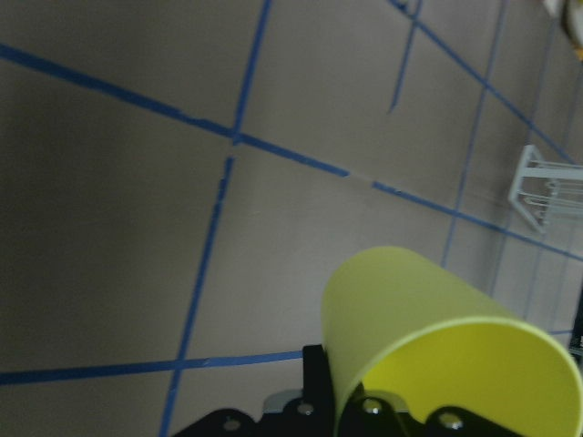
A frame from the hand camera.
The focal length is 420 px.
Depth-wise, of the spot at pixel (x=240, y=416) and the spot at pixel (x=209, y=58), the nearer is the spot at pixel (x=240, y=416).
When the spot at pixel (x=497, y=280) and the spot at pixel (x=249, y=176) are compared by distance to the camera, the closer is the spot at pixel (x=249, y=176).
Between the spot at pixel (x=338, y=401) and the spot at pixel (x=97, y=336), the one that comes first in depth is the spot at pixel (x=338, y=401).
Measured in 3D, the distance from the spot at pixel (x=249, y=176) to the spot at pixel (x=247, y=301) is 141mm.
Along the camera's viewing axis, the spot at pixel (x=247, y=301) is 476mm out.
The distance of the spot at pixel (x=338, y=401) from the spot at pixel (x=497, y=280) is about 924mm.
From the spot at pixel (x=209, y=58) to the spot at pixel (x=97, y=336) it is 276mm.
